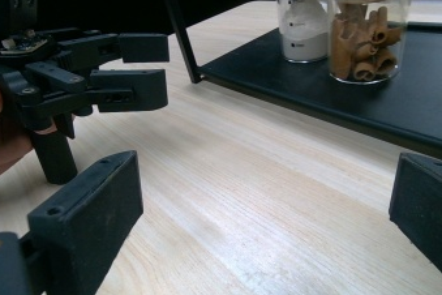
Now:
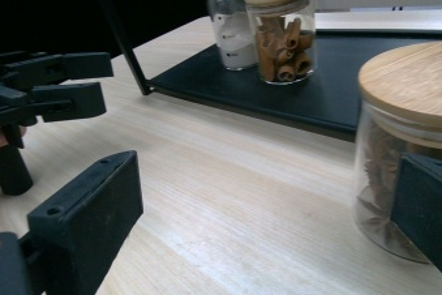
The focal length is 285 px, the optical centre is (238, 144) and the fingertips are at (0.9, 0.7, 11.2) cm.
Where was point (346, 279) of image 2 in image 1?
out of view
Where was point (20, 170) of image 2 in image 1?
[65, 157]
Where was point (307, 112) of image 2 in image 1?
[388, 120]
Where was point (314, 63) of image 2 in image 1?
[399, 62]
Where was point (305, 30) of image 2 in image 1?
[394, 22]
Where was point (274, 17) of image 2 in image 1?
[357, 4]
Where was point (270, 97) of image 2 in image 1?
[343, 97]
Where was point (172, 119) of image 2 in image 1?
[228, 114]
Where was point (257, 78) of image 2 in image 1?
[326, 74]
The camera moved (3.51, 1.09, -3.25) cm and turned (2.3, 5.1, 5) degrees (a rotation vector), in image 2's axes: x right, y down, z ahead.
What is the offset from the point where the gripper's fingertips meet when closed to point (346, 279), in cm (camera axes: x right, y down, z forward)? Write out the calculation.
Same point in image 1: out of view, so can't triangulate
Depth by eye ≈ 14.9 cm
Right of the camera ≈ 5.7 cm
Down from the camera ≈ 7.2 cm
From the fingertips = (right, down, depth) − fingertips = (5.7, 7.2, 14.9) − (0.9, 0.7, 11.2) = (4.8, 6.5, 3.7) cm
Between the fingers? no
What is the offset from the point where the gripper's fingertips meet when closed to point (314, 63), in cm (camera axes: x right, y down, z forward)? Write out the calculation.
Same point in image 1: (399, 62)
Lens distortion: small
Corrected for the turn = (399, 62) rotated by (-2.3, -5.1, -5) degrees = (359, 66)
Shift in x = 359 − 314 = 45 px
Pixels from centre = 359 − 238 = 121 px
Depth = (focal length × move right − pixels from centre × move ahead) / shift = (285 × 3.51 − 121 × (-3.25)) / 45 = (1000.35 − (-393.25)) / 45 = 1393.6 / 45 = 31.0 cm
Right of the camera = (x − centre x) × depth / focal length = (314 − 238) × 31.0 / 285 = 8.3 cm
Down from the camera = (y − centre y) × depth / focal length = (63 − 144) × 31.0 / 285 = -8.8 cm
From the fingertips = (right, down, depth) − fingertips = (8.3, -8.8, 31.0) − (0.9, 0.7, 11.2) = (7.4, -9.5, 19.8) cm
Between the fingers? no
